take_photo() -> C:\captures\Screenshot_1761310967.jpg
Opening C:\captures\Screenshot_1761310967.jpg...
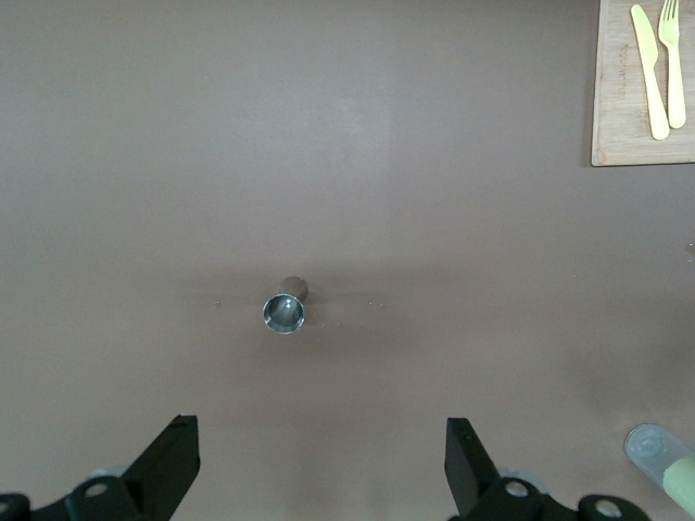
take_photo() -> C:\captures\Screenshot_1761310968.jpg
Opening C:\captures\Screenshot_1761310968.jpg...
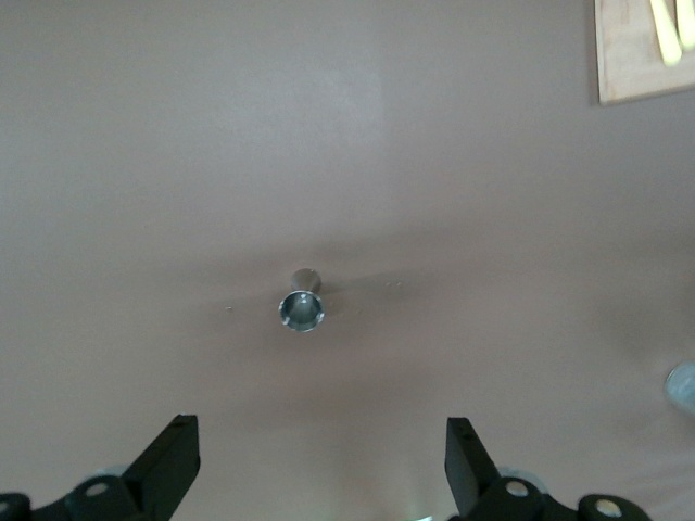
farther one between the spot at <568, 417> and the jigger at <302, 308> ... The spot at <568, 417>
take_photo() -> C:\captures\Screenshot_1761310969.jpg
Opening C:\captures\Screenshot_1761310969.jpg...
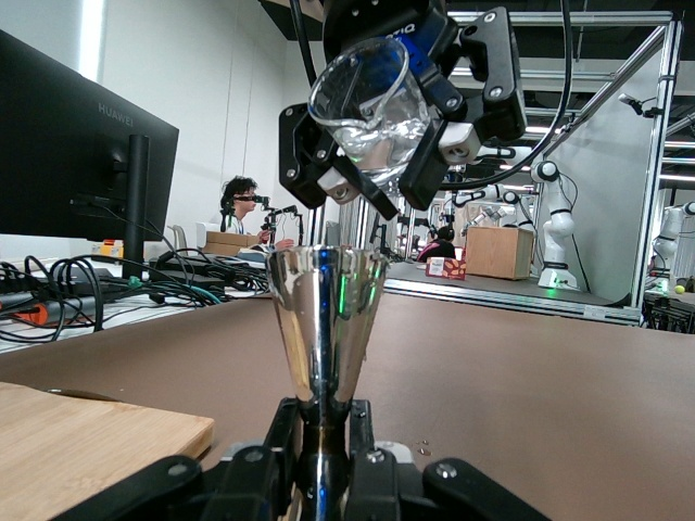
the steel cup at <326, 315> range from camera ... 12.2 centimeters
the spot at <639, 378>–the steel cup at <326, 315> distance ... 66.4 centimeters
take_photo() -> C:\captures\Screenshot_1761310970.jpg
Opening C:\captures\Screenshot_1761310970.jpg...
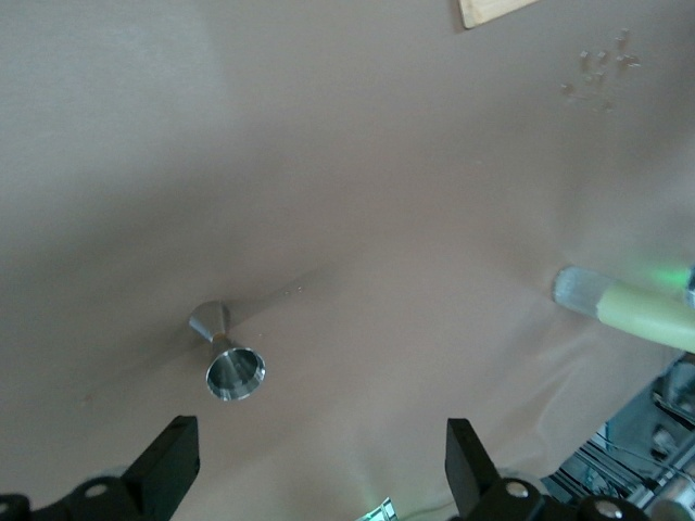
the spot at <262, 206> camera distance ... 42.7 centimeters
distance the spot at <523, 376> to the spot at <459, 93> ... 49.8 centimeters
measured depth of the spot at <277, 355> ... 48.6 centimeters
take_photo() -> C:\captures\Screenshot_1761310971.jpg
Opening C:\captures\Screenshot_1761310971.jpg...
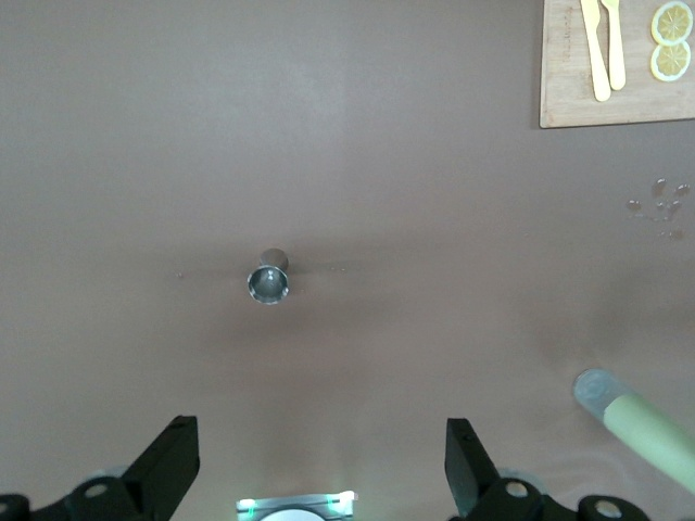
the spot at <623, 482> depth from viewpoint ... 80.0 centimeters
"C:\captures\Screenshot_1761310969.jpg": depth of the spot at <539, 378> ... 55.3 centimeters
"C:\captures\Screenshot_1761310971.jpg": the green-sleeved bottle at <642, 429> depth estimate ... 59.5 centimeters
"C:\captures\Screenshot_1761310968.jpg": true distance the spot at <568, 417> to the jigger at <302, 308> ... 46.6 centimeters
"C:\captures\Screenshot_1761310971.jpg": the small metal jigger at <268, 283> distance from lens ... 52.6 centimeters
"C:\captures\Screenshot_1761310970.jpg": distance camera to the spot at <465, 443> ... 12.8 centimeters
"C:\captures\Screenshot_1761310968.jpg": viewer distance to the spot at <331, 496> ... 65.3 centimeters
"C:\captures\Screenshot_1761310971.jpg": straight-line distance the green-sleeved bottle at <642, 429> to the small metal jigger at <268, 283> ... 56.4 centimeters
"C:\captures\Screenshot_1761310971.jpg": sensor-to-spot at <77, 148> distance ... 53.8 centimeters
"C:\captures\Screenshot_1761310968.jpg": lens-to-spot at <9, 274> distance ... 53.6 centimeters
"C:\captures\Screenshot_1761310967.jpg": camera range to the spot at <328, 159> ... 56.3 centimeters
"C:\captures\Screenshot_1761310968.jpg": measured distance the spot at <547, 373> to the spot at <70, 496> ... 65.2 centimeters
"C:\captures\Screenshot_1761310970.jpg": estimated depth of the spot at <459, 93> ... 50.2 centimeters
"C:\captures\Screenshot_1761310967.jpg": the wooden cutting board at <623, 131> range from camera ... 55.6 centimeters
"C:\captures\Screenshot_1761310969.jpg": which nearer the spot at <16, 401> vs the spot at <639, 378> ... The spot at <16, 401>
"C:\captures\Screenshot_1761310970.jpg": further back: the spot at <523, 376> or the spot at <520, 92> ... The spot at <523, 376>
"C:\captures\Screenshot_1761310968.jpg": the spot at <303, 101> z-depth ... 51.3 centimeters
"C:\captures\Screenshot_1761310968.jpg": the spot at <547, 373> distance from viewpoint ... 63.0 centimeters
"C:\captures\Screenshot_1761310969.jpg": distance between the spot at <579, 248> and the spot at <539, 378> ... 227.6 centimeters
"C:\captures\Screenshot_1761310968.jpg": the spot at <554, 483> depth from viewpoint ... 68.0 centimeters
